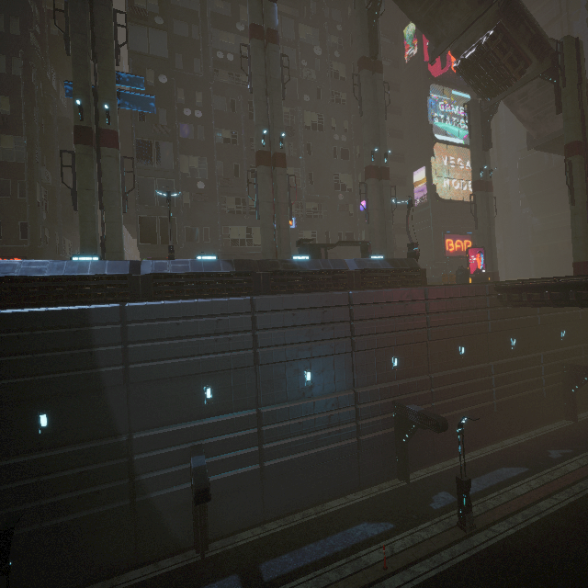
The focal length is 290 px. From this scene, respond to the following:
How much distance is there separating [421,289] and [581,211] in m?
14.2

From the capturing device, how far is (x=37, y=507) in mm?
11953

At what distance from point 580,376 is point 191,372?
98.8ft

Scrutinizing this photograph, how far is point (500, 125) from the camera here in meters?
57.0

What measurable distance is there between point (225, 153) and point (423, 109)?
24519 millimetres

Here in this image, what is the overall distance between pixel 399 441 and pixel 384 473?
2.26 meters

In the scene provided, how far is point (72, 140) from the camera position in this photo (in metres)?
25.4

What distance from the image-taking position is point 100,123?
55.9ft

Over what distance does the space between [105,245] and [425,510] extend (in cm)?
2298

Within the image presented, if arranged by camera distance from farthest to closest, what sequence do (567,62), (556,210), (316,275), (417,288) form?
(556,210)
(567,62)
(417,288)
(316,275)

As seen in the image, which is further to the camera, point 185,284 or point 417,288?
point 417,288

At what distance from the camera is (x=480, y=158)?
28.9 metres

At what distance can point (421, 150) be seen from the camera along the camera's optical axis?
35125mm

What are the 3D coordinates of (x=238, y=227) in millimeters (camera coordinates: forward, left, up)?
(26828, 5072, 6078)

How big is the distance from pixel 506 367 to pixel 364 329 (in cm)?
1342

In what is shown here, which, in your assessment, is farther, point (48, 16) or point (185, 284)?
point (48, 16)

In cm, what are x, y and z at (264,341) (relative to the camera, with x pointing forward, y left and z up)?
(1570, 159, -253)

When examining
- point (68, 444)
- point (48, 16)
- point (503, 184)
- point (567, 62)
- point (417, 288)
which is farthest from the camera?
point (503, 184)

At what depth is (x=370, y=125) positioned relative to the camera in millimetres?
24172

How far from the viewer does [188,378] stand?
14445 millimetres

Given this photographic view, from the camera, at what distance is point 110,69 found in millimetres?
17375

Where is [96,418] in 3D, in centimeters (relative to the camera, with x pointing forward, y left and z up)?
(1298, 874, -549)

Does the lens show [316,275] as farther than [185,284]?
Yes
